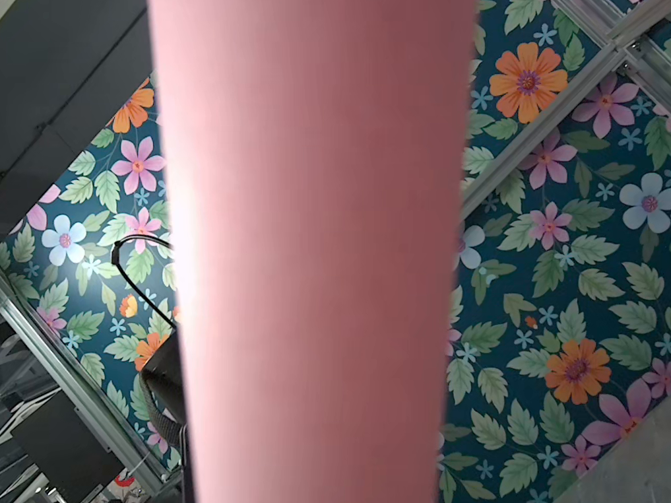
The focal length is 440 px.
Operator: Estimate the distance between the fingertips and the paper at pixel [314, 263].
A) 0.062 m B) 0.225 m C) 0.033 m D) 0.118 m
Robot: A) 0.062 m
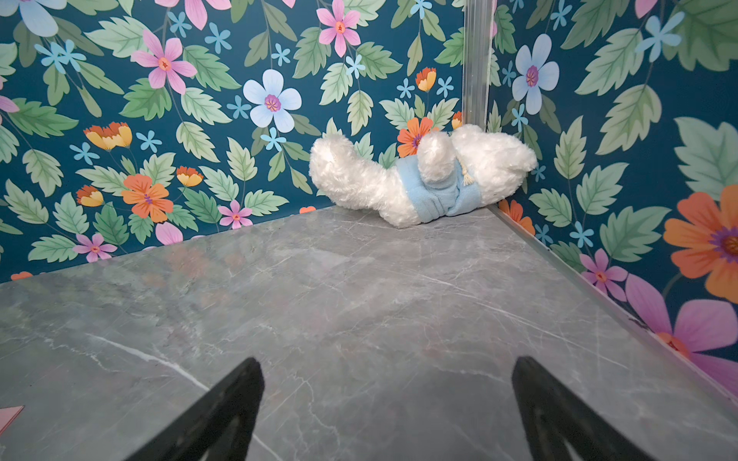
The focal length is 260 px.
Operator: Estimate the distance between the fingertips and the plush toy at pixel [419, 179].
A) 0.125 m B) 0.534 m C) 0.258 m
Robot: C) 0.258 m
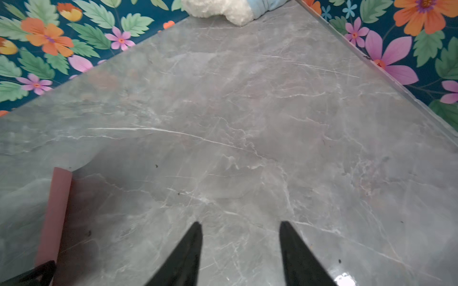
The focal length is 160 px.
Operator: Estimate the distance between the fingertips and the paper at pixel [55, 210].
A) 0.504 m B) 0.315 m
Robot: B) 0.315 m
